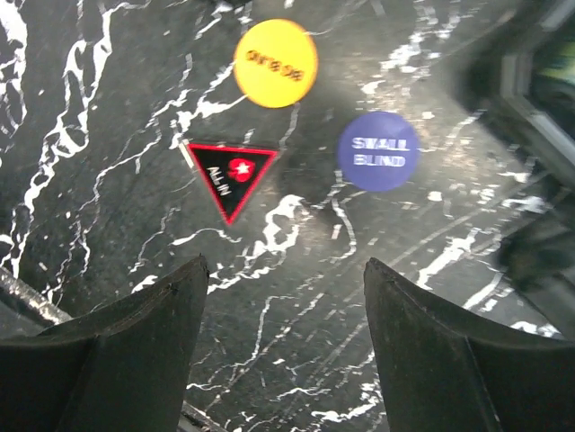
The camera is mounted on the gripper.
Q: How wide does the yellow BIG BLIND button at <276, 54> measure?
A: 4.9 cm
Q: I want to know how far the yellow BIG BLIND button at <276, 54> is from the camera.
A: 20.3 cm
